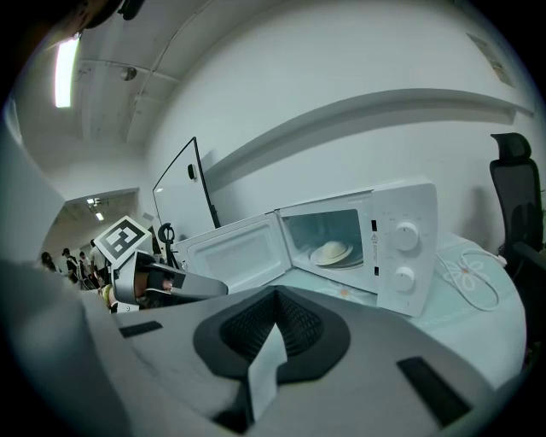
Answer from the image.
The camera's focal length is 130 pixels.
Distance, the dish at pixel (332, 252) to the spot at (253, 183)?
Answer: The distance is about 824 mm.
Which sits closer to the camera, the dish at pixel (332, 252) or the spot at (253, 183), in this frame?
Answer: Looks like the dish at pixel (332, 252).
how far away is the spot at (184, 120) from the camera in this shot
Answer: Somewhere near 1059 mm.
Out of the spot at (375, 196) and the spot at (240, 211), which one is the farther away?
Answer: It's the spot at (240, 211).
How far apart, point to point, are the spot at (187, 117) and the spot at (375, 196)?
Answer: Close to 1771 mm.
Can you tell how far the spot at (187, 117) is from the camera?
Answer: Roughly 1029 mm.
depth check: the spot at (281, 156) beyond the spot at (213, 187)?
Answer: No.
